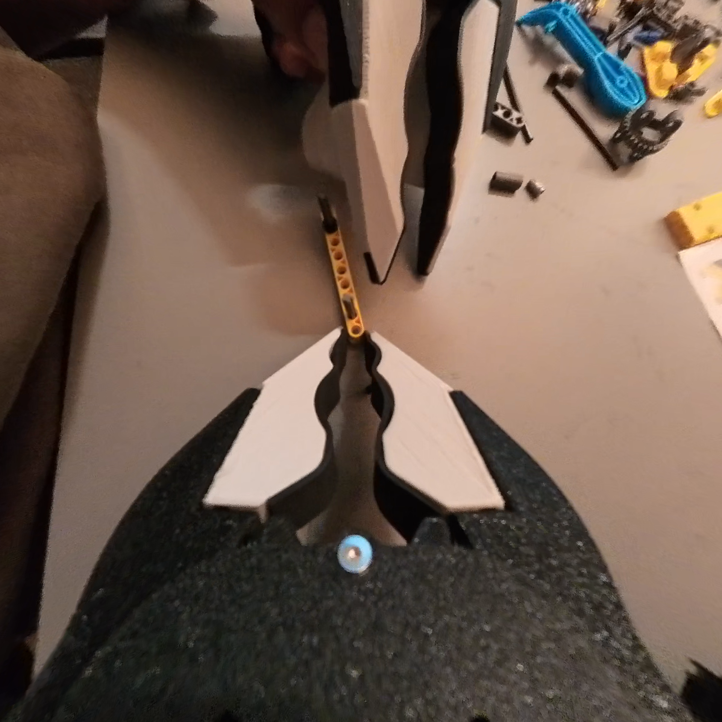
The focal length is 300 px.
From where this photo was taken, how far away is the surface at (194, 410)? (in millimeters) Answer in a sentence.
The distance between the camera and the surface at (194, 410) comes out to 144 millimetres.

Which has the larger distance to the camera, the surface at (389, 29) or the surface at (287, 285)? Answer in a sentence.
Comparing the surface at (287, 285) and the surface at (389, 29), the more distant object is the surface at (287, 285).

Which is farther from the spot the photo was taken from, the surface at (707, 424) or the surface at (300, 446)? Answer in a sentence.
Comparing the surface at (300, 446) and the surface at (707, 424), the more distant object is the surface at (707, 424).

